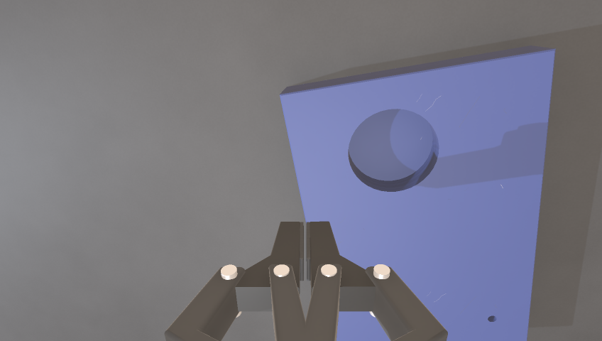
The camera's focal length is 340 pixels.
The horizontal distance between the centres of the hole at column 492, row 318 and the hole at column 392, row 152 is 102 mm.
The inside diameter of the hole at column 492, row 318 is 4 mm.
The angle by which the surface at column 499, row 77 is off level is 0 degrees.
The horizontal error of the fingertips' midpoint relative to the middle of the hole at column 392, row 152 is 40 mm.
